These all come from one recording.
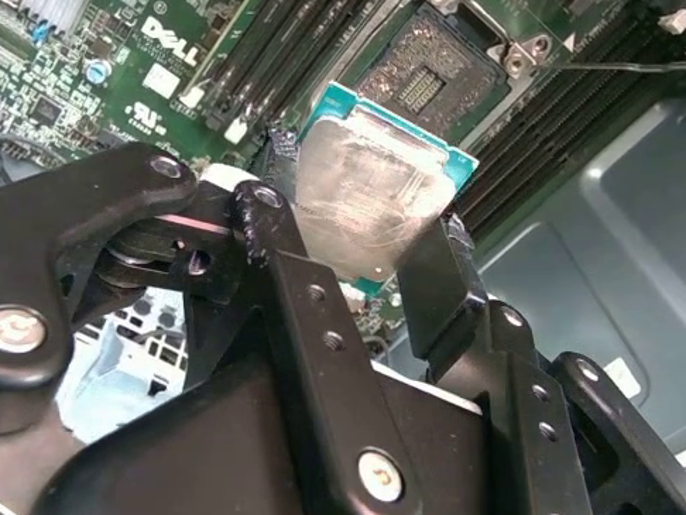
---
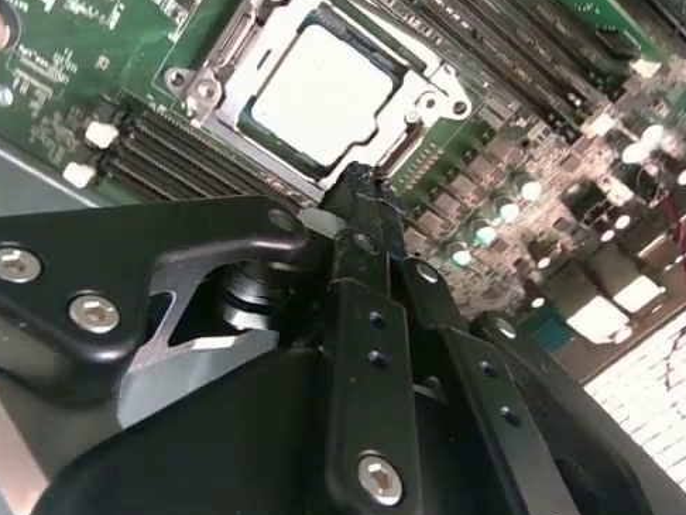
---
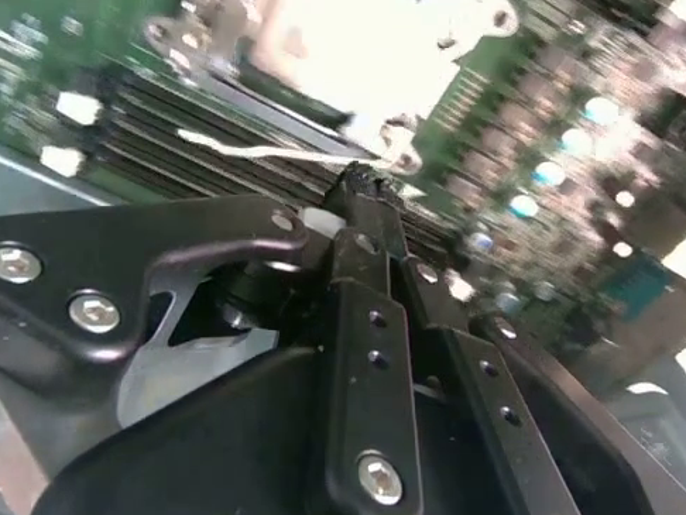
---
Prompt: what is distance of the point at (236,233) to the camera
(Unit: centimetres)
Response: The distance between the lens and the point at (236,233) is 9.9 cm.

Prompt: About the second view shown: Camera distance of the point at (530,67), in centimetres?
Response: From the lens, the point at (530,67) is about 20.7 cm away.

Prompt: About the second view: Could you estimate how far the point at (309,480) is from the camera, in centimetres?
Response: The point at (309,480) is at a depth of 6.5 cm.

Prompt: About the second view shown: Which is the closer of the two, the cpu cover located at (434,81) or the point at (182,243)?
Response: For the cpu cover located at (434,81) versus the point at (182,243), closer to the camera is the point at (182,243).

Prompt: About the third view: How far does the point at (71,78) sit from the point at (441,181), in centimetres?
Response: The distance separating the point at (441,181) and the point at (71,78) is roughly 13.3 cm.

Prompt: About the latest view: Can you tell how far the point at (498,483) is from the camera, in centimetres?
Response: The z-distance from the camera to the point at (498,483) is 7.2 cm.

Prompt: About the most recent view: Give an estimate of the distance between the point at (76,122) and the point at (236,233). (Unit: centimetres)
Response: Going straight from the point at (76,122) to the point at (236,233) covers 10.9 cm.

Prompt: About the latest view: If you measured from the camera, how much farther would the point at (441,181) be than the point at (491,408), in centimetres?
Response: The point at (441,181) is farther from the camera than the point at (491,408) by 12.3 cm.

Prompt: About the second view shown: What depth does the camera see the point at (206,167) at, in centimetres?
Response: The distance between the lens and the point at (206,167) is 22.7 cm.

